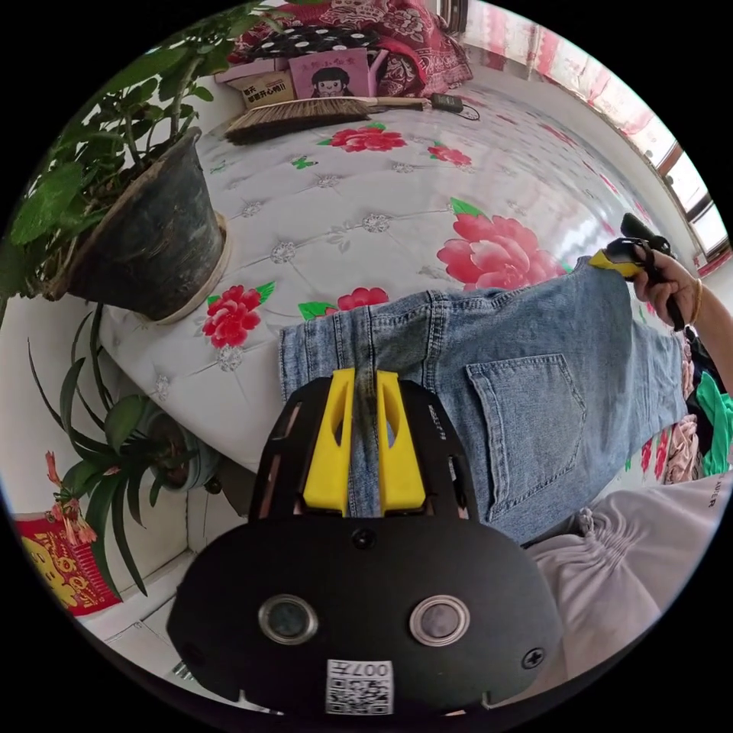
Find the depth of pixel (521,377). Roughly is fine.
21 cm
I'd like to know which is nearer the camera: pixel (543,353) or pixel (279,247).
pixel (543,353)
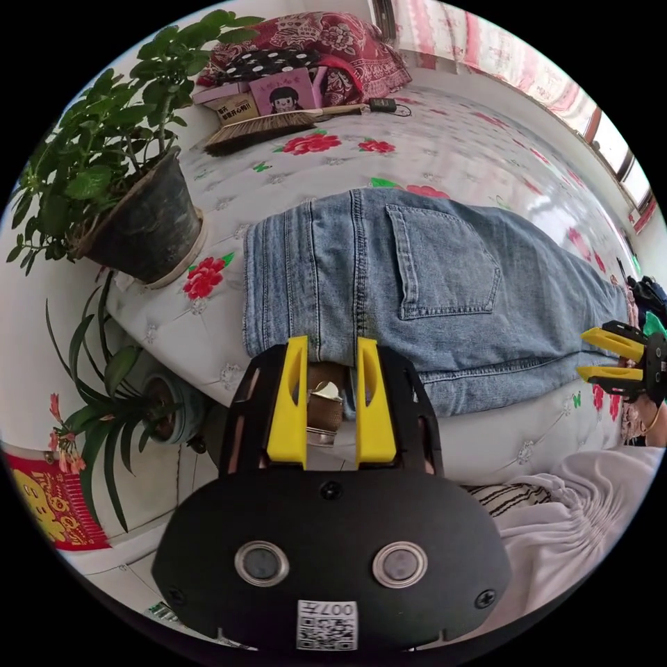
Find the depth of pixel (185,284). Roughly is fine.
32 cm
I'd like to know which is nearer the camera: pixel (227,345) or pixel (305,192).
pixel (227,345)
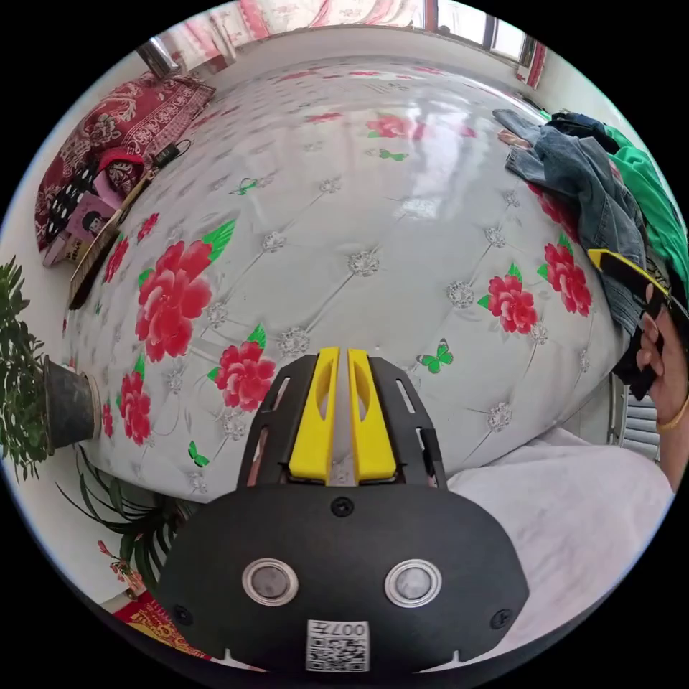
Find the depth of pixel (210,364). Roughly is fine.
27 cm
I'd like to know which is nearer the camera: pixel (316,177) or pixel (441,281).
pixel (441,281)
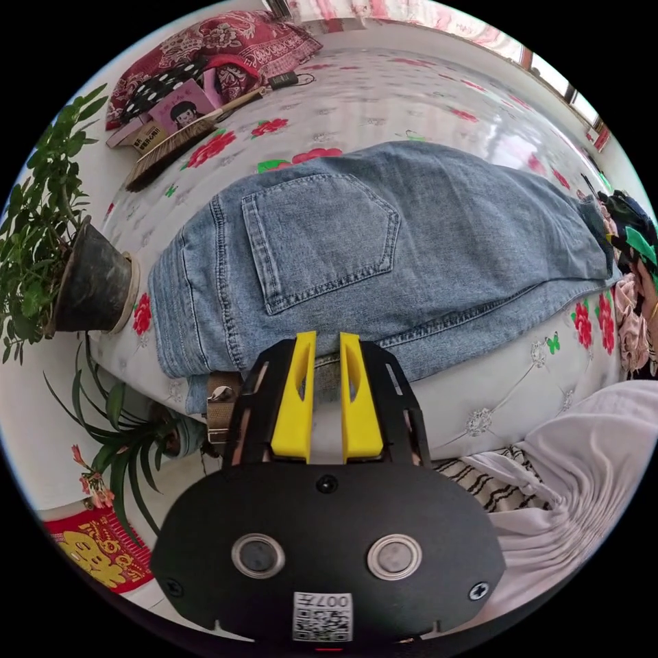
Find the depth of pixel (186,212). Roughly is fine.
32 cm
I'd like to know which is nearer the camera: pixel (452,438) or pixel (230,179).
pixel (452,438)
